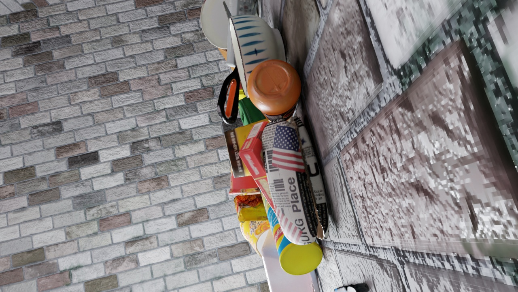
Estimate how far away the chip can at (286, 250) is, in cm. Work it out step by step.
Edges: (261, 198), (322, 254)
Physical size parallel to the image plane ≈ 15.2 cm
Size in the image = √((322 − 261)² + (254 − 198)²) = 83 px
Focal length ≈ 370 px
Depth = focal length × physical size / size in the image = 370 × 15.2 / 83 = 67.8 cm
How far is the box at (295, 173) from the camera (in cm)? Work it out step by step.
Edges: (283, 118), (305, 244)
Physical size parallel to the image plane ≈ 16.3 cm
Size in the image = √((305 − 283)² + (244 − 118)²) = 128 px
Depth = focal length × physical size / size in the image = 370 × 16.3 / 128 = 47.1 cm
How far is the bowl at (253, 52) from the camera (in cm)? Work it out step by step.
Edges: (233, 16), (247, 96)
Physical size parallel to the image plane ≈ 11.8 cm
Size in the image = √((247 − 233)² + (96 − 16)²) = 81 px
Depth = focal length × physical size / size in the image = 370 × 11.8 / 81 = 53.9 cm
